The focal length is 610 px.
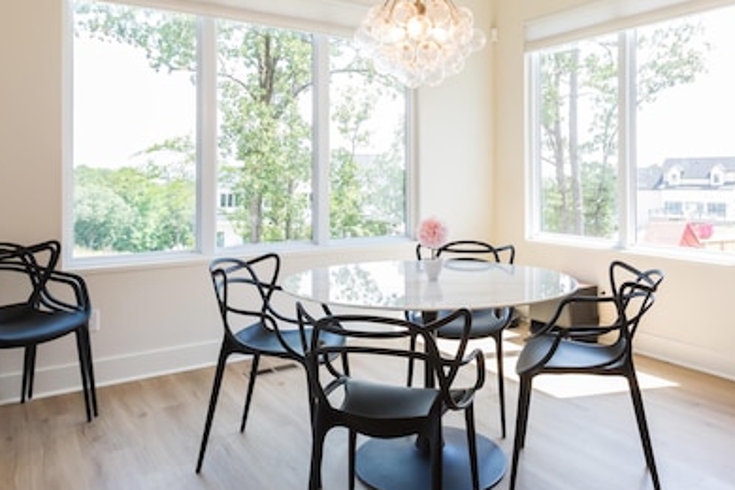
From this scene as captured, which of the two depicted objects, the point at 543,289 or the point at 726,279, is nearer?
the point at 543,289

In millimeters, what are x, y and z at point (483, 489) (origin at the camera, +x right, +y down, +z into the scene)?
(435, 888, 2291)

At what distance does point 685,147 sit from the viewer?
3.59m

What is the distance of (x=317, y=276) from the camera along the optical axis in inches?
106

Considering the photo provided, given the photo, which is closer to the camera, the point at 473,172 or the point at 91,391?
the point at 91,391

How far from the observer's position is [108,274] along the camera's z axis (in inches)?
141

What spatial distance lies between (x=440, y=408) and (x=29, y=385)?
8.13ft

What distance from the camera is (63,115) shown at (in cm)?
342

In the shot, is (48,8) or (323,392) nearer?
(323,392)

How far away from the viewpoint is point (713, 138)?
343 centimetres

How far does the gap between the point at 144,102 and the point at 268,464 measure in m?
2.27

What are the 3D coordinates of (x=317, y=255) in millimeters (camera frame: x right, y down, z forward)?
(-321, 58, 4183)

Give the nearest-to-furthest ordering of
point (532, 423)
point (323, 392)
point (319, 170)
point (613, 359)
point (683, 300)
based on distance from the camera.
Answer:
point (323, 392) < point (613, 359) < point (532, 423) < point (683, 300) < point (319, 170)

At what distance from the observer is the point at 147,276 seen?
3699 mm

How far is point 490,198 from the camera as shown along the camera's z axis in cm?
500

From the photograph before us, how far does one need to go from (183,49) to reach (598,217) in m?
3.00

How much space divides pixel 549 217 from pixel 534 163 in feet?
1.48

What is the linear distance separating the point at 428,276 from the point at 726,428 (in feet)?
5.13

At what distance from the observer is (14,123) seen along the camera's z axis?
326cm

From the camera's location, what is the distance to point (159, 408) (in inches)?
129

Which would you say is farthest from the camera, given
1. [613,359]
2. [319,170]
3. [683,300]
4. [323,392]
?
[319,170]

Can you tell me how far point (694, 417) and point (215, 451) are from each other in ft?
7.26

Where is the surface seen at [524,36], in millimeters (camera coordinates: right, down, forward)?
(1240, -1637, 4550)
